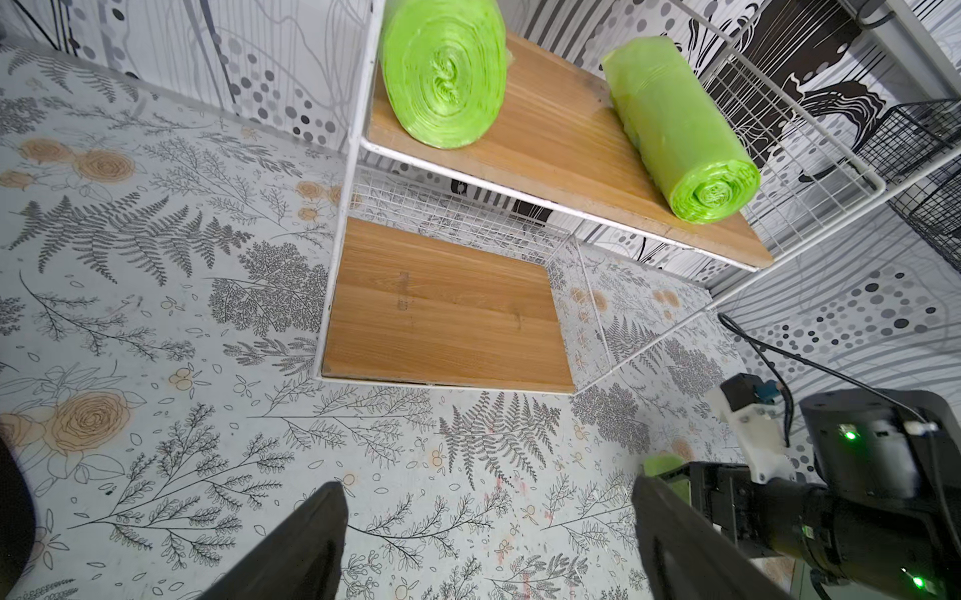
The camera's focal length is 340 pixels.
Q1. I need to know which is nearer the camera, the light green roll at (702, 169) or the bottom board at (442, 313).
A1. The light green roll

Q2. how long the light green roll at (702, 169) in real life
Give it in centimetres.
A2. ~14.4 centimeters

